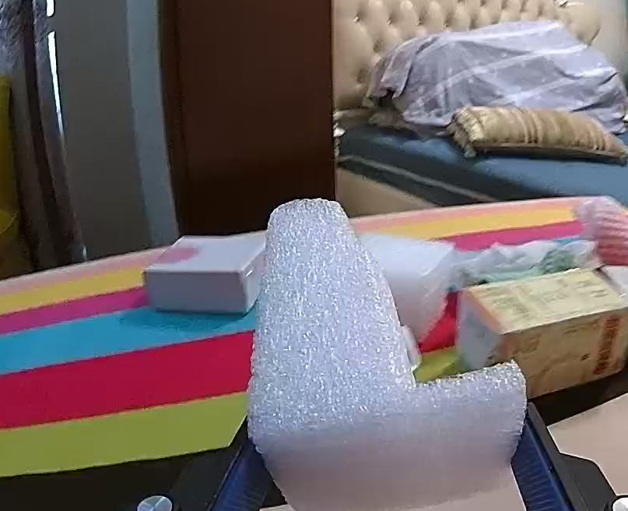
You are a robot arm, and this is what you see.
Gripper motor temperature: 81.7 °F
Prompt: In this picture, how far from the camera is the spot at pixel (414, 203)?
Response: 160.9 cm

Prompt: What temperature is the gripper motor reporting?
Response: The gripper motor is reporting 81.7 °F.

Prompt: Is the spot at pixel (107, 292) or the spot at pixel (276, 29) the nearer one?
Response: the spot at pixel (107, 292)

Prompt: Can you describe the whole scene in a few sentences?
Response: A gripper holds a white L-shaped piece of foam in front of a table covered with brightly striped fabric. On the table are a white box, a yellowish printed carton and some crumpled plastic packaging. Behind it are a brown wooden panel and a bed with a tufted cream headboard, a grey cloth and a striped gold pillow.

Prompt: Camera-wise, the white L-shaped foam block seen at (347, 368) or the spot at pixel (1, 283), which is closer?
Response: the white L-shaped foam block seen at (347, 368)

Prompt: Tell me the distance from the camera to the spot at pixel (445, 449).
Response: 9.6 cm

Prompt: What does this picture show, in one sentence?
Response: It shows a robot-style gripper holding a piece of white foam near a colourfully striped tabletop with boxes on it, in a bedroom.

